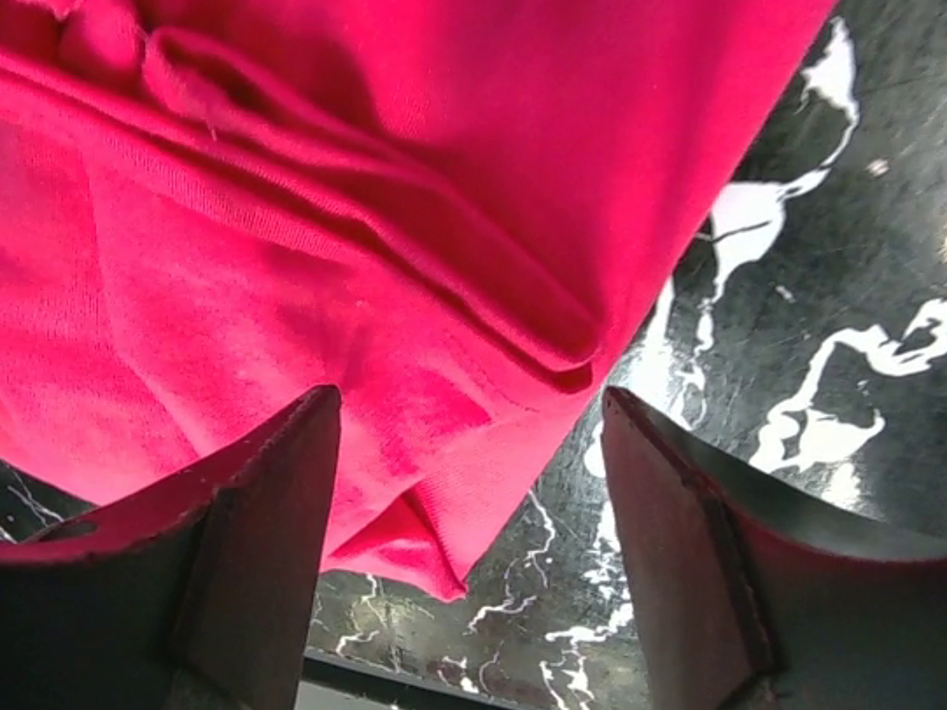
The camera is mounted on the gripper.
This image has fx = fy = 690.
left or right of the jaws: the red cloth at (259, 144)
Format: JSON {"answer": "left"}
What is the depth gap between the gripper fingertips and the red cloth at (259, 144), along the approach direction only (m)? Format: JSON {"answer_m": 0.014}
